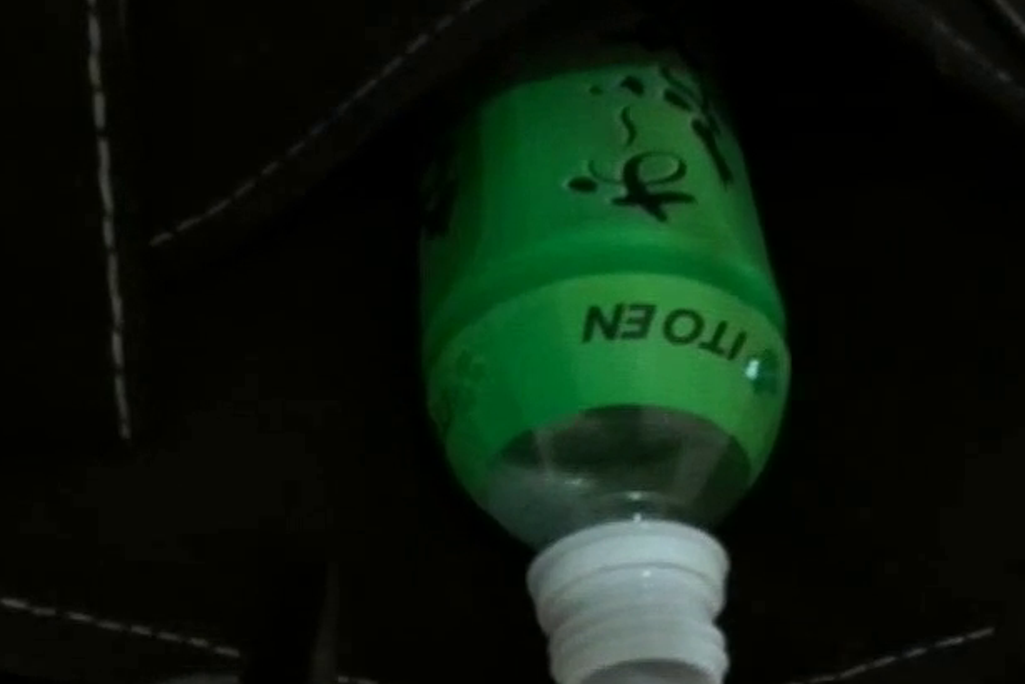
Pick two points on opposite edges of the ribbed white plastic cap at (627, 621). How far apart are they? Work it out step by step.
Actual span ≈ 2.7 cm
Edges: (540, 621), (715, 621)
Span in the image = 715 - 540 = 175 px
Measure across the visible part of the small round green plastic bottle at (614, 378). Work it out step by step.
Actual span ≈ 6.1 cm
Edges: (435, 426), (783, 333)
Span in the image = √((783 - 435)² + (426 - 333)²) = 360 px
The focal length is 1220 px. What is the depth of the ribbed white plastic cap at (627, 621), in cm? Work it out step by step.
Distance = focal length · actual span / span in the image = 1220 · 2.7 / 175 = 18.8 cm
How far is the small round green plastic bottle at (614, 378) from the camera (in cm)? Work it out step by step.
Distance = focal length · actual span / span in the image = 1220 · 6.1 / 360 = 20.7 cm
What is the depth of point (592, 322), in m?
0.198
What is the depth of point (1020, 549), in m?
0.190
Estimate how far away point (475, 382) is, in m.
0.206
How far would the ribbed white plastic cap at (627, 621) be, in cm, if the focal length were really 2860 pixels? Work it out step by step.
Distance = focal length · actual span / span in the image = 2860 · 2.7 / 175 = 44.1 cm
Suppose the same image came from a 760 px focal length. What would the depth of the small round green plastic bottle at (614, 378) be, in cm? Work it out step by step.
Distance = focal length · actual span / span in the image = 760 · 6.1 / 360 = 12.9 cm
